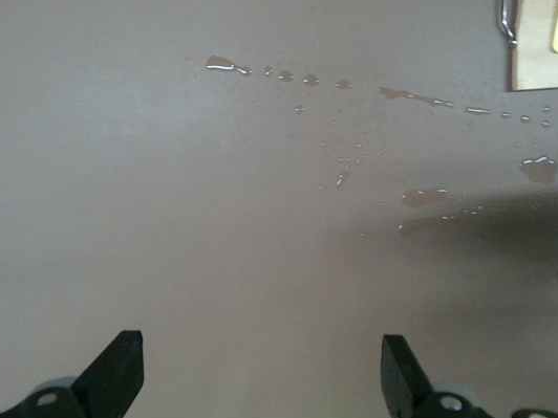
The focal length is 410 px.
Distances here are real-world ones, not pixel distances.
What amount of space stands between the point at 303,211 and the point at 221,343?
255 mm

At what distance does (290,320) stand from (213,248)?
16.7 cm

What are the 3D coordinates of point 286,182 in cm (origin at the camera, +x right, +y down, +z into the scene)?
(1.2, -3.9, 60.6)

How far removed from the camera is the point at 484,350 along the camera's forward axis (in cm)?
64.4

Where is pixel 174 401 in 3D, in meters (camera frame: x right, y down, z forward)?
(-0.175, 0.324, 0.688)

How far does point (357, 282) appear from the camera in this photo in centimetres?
63.2

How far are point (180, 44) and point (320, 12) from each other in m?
0.201

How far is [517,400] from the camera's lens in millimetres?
658

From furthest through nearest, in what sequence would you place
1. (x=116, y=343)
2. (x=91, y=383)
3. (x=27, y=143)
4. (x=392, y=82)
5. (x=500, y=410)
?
(x=500, y=410) → (x=27, y=143) → (x=392, y=82) → (x=116, y=343) → (x=91, y=383)

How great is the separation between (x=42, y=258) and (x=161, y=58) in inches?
14.35

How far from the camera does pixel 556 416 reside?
0.383 ft

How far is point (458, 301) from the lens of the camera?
630 mm

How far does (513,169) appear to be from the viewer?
58.6 centimetres

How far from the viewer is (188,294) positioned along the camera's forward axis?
0.649m

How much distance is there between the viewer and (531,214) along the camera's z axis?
1.962 ft

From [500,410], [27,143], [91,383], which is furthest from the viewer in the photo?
[500,410]

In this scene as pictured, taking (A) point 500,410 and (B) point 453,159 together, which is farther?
(A) point 500,410

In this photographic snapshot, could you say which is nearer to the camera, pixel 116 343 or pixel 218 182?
pixel 116 343

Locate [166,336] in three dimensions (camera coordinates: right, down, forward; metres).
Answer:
(-0.182, 0.208, 0.665)

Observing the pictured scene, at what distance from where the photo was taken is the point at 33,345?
0.678 meters

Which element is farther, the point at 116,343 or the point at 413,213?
the point at 413,213

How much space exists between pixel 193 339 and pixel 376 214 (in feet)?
1.164

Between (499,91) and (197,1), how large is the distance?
445mm
